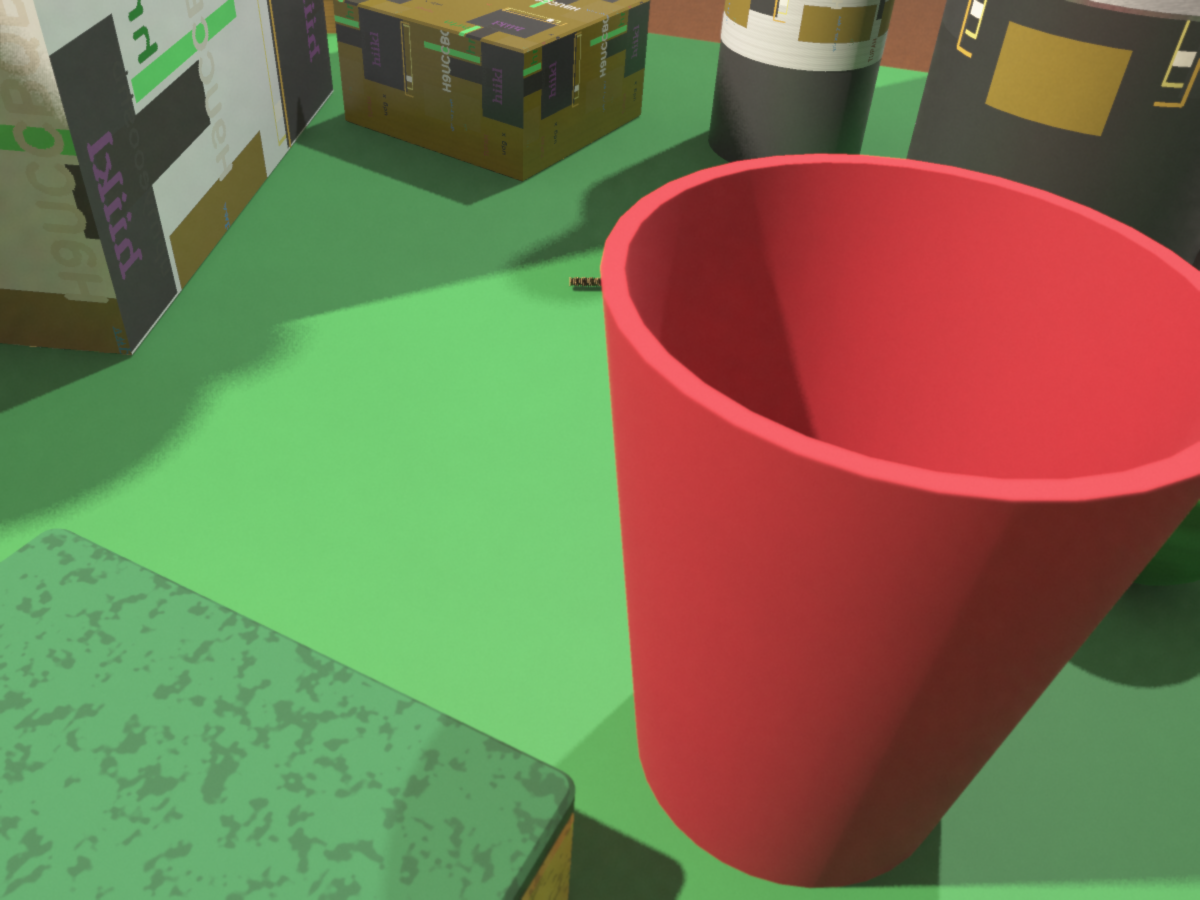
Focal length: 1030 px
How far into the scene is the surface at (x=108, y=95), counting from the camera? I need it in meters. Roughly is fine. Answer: 0.25 m.
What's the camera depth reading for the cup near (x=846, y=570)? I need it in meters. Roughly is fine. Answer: 0.11 m.
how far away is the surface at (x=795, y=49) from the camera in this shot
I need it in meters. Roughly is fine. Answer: 0.36 m.
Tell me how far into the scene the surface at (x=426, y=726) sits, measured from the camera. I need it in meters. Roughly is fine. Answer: 0.15 m.
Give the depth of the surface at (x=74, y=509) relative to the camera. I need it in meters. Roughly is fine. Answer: 0.23 m.
